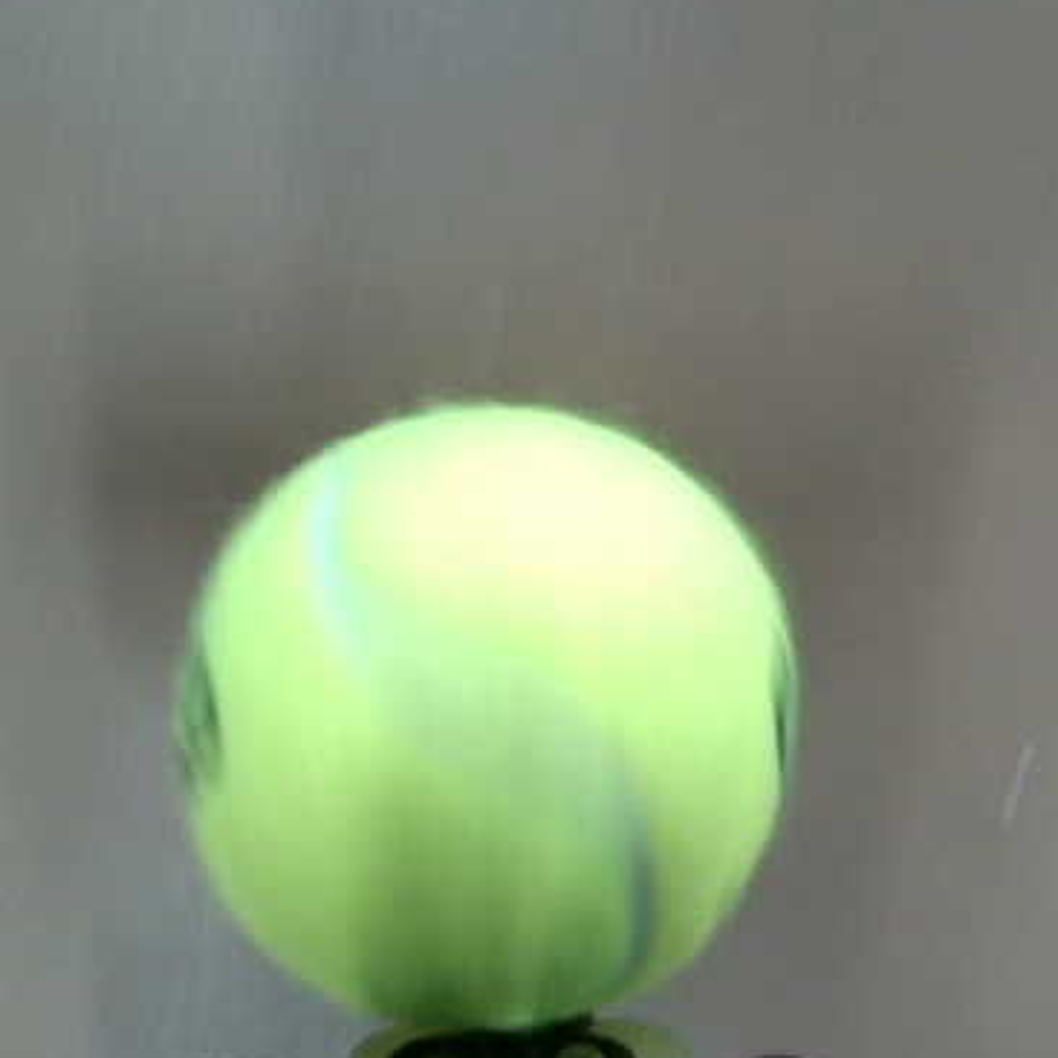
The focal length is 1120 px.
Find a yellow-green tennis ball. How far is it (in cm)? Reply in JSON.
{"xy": [489, 672], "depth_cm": 12.4}
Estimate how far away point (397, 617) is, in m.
0.124
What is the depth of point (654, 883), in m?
0.131
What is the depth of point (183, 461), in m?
0.146
